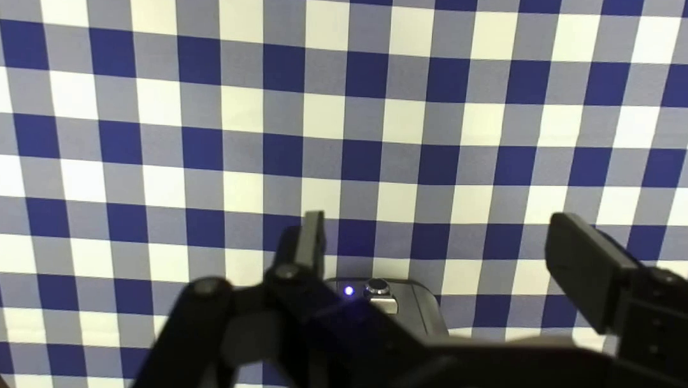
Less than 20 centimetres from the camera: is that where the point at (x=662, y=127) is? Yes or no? No.
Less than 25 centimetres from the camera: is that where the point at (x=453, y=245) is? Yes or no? No.
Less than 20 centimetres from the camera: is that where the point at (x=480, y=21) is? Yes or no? No.
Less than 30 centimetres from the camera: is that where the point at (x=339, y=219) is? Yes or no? No.
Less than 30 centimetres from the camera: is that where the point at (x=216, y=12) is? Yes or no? No.
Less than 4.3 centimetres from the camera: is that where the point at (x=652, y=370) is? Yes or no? No.
